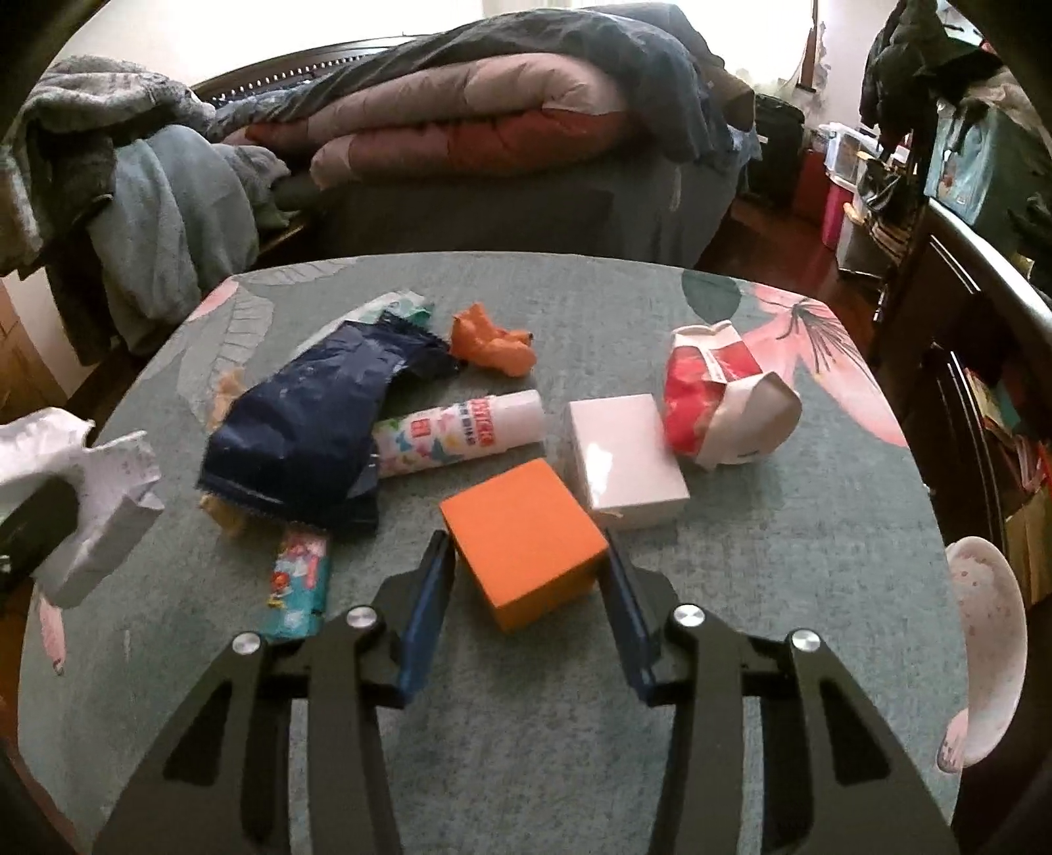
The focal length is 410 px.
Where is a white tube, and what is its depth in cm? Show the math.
Location: (461, 431)
Opposite edges: (452, 404), (465, 461)
Apparent span = sqrt((465 - 452)**2 + (461 - 404)**2) = 58 px
Actual span ~ 2.2 cm
Depth = focal length * actual span / apparent span = 410 * 2.2 / 58 = 15.6 cm
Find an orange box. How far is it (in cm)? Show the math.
Location: (523, 539)
Opposite edges: (469, 571), (585, 511)
Apparent span = sqrt((585 - 469)**2 + (571 - 511)**2) = 131 px
Actual span ~ 3.5 cm
Depth = focal length * actual span / apparent span = 410 * 3.5 / 131 = 11.0 cm
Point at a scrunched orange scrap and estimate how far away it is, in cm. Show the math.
Location: (494, 339)
Opposite edges: (452, 325), (536, 355)
Apparent span = sqrt((536 - 452)**2 + (355 - 325)**2) = 89 px
Actual span ~ 4.2 cm
Depth = focal length * actual span / apparent span = 410 * 4.2 / 89 = 19.3 cm
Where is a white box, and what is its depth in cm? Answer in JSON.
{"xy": [622, 470], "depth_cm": 13.7}
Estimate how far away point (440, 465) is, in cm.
15.4
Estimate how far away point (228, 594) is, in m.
0.123
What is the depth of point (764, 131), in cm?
154.9
